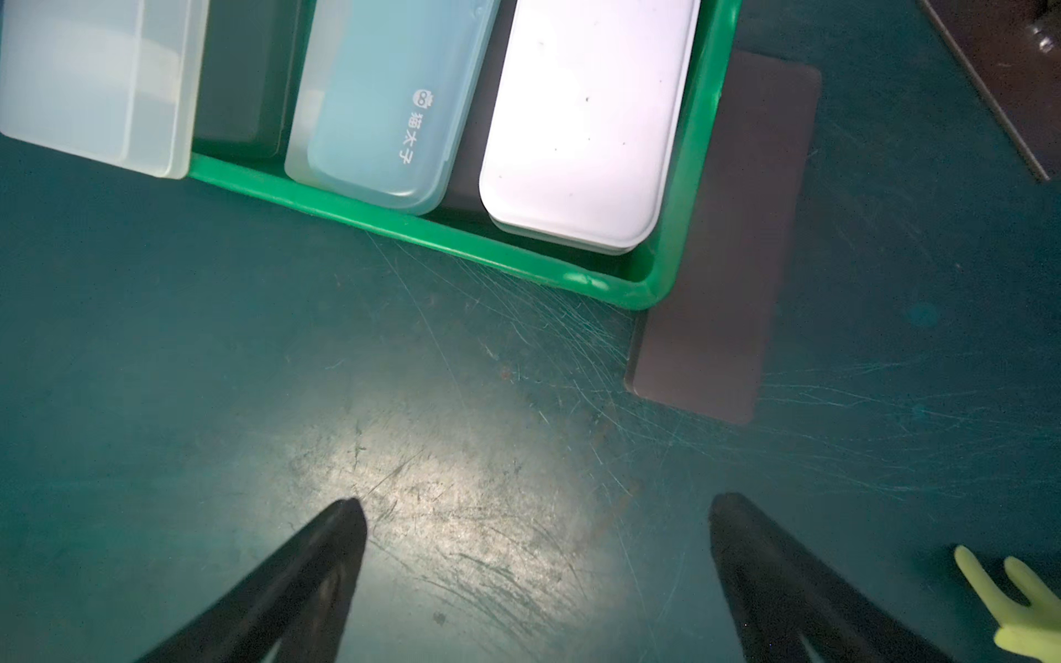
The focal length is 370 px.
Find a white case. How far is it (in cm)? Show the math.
Location: (572, 180)
Opposite edges: (497, 96), (674, 131)
Size in the image = √((674 - 497)² + (131 - 96)²) = 180 px
True size ≈ 8.8 cm
Depth = focal length × true size / size in the image = 370 × 8.8 / 180 = 18.1 cm
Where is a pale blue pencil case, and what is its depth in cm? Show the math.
Location: (399, 90)
Opposite edges: (331, 72), (467, 111)
Size in the image = √((467 - 331)² + (111 - 72)²) = 141 px
True size ≈ 7.8 cm
Depth = focal length × true size / size in the image = 370 × 7.8 / 141 = 20.5 cm
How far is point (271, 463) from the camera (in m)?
0.237
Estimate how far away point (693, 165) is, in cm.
17.7
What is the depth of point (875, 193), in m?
0.229
